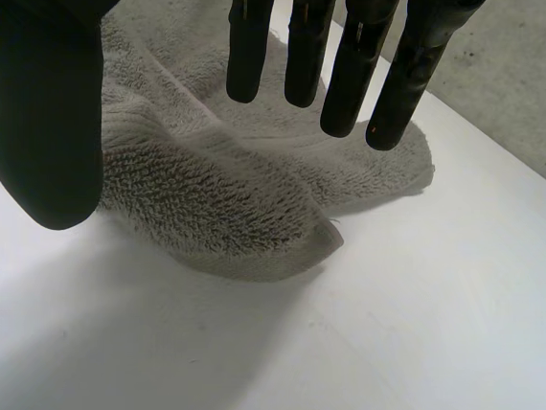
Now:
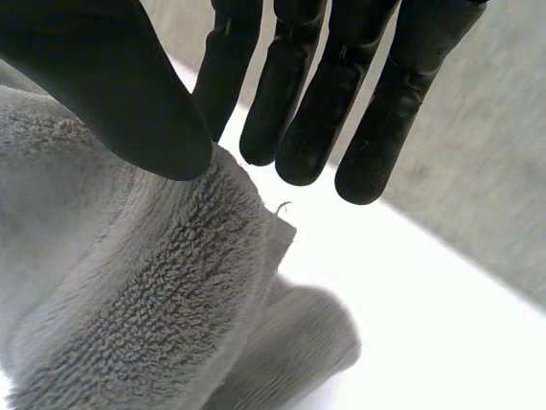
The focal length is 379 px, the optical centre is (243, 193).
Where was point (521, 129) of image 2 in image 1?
out of view
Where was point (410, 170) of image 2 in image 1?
[459, 54]
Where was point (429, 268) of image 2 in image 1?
[473, 144]
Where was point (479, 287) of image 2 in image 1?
[516, 169]
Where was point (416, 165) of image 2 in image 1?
[467, 48]
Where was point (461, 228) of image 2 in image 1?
[502, 116]
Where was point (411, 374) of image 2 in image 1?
[467, 213]
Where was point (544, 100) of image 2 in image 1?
out of view
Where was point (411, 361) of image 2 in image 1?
[466, 205]
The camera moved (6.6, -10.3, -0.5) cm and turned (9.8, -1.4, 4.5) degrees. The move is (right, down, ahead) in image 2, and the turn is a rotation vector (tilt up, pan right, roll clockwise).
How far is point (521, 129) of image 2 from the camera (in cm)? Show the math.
Same point in image 1: out of view, so can't triangulate
Depth by eye ≈ 50.0 cm
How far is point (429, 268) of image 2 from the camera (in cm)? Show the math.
Same point in image 1: (473, 144)
Lens distortion: small
With the camera's turn undone = (473, 144) rotated by (-9.8, 1.4, -4.5) degrees = (481, 190)
Disparity in y = 190 - 268 = -78 px
Pixels from centre = 190 - 193 = -3 px
Depth = (focal length × move down - pixels from centre × move ahead) / disparity = (379 × (-10.3) - (-3) × (-0.5)) / (-78) = (-3903.7 - 1.5) / (-78) = -3905.2 / (-78) = 50.1 cm
